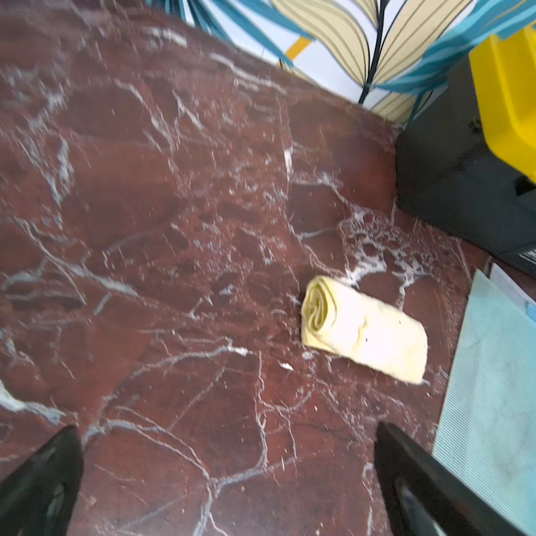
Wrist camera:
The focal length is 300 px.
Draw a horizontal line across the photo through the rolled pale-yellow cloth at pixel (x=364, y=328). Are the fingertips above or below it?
below
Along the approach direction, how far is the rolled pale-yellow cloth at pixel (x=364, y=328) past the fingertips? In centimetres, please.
18.3
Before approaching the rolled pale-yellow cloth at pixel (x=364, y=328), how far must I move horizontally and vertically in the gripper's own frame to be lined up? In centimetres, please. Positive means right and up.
[13.9, -10.2]
